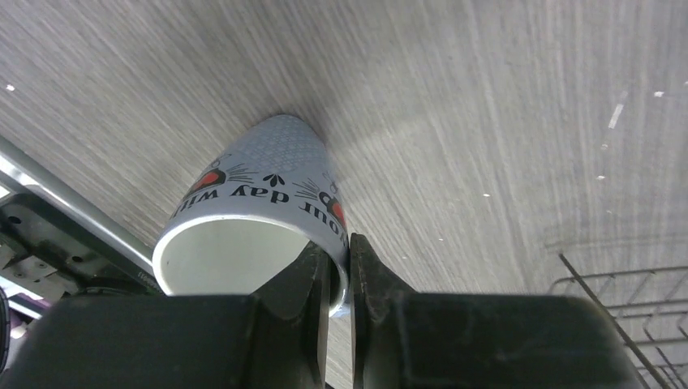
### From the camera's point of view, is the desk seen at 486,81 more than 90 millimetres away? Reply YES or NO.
YES.

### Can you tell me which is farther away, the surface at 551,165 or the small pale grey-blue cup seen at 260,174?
The surface at 551,165.

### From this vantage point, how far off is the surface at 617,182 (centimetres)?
Approx. 22 centimetres.

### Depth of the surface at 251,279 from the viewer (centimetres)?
Approx. 15 centimetres.

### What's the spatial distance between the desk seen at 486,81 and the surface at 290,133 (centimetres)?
Approx. 10 centimetres.

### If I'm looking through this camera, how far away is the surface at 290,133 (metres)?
Approx. 0.16 metres.

